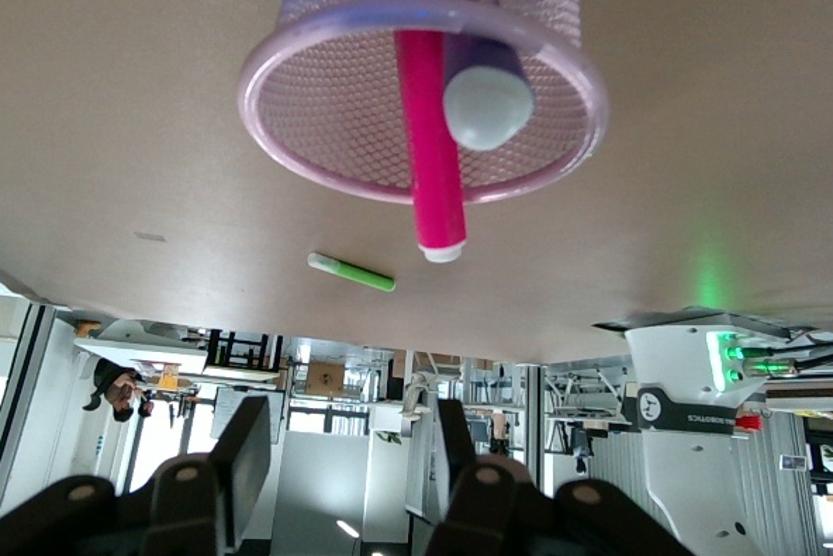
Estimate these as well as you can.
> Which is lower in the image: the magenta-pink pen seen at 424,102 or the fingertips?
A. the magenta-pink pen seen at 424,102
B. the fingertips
B. the fingertips
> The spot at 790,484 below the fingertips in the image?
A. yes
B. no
A. yes
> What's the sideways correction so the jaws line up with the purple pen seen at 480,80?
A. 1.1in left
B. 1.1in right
B. 1.1in right
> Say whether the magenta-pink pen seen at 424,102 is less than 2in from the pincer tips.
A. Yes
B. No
B. No
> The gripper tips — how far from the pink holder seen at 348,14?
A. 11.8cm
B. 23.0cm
A. 11.8cm
